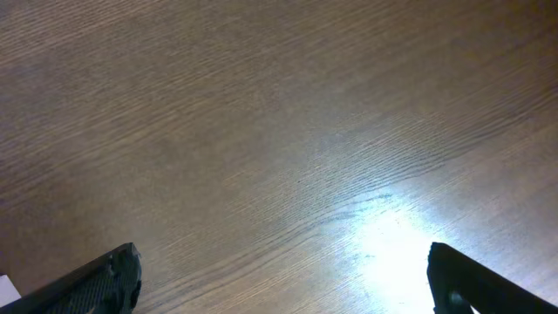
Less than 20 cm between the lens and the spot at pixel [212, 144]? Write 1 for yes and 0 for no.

0

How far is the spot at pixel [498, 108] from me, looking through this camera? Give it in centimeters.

33.9 cm.

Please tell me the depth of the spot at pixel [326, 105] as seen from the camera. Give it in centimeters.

29.3 cm.

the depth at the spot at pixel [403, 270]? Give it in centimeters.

34.8 cm.

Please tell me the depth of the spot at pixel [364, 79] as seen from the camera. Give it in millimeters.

297 mm.

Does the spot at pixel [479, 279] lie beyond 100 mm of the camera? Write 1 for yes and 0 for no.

0

